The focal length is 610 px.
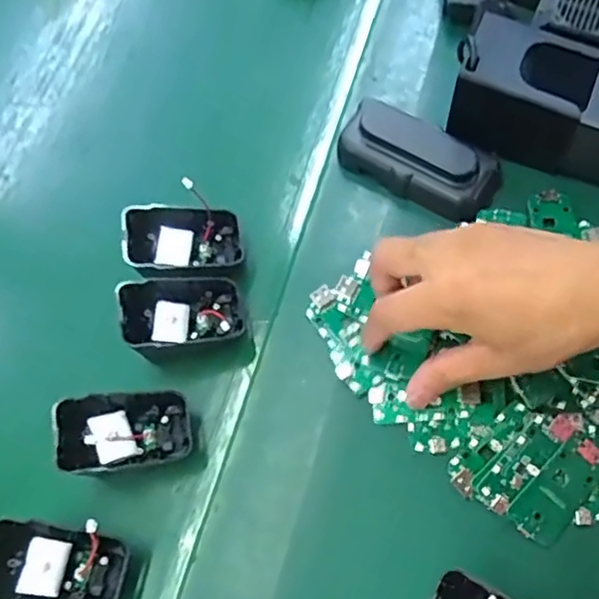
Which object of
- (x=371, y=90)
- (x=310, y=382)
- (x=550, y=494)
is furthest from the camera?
(x=371, y=90)

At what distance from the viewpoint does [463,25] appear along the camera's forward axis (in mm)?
488

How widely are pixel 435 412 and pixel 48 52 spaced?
16.36 inches

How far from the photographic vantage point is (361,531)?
34.6 cm

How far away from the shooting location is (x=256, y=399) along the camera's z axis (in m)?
0.378

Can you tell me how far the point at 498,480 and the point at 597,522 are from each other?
0.061m

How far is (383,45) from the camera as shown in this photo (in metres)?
0.494

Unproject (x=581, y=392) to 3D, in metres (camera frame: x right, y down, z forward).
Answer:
(0.168, 0.056, 0.340)

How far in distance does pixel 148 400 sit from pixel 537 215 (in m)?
0.272

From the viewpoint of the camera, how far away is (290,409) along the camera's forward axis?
368 mm

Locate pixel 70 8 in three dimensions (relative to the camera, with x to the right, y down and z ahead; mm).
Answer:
(-174, -221, 566)

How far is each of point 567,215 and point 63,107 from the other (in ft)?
1.241

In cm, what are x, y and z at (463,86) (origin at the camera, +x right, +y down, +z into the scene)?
(10.6, -13.0, 40.0)

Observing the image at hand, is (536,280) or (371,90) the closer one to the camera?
(536,280)

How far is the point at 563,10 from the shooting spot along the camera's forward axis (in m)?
0.413

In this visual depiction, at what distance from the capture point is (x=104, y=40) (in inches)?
21.35

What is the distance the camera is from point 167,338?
1.276ft

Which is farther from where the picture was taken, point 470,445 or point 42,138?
point 42,138

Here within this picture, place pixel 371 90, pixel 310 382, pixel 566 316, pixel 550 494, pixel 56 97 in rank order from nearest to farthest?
pixel 566 316 → pixel 550 494 → pixel 310 382 → pixel 371 90 → pixel 56 97

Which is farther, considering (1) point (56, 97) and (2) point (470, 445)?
(1) point (56, 97)

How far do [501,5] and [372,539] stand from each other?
39.1cm

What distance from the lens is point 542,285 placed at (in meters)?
0.283

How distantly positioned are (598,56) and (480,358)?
22.5 centimetres
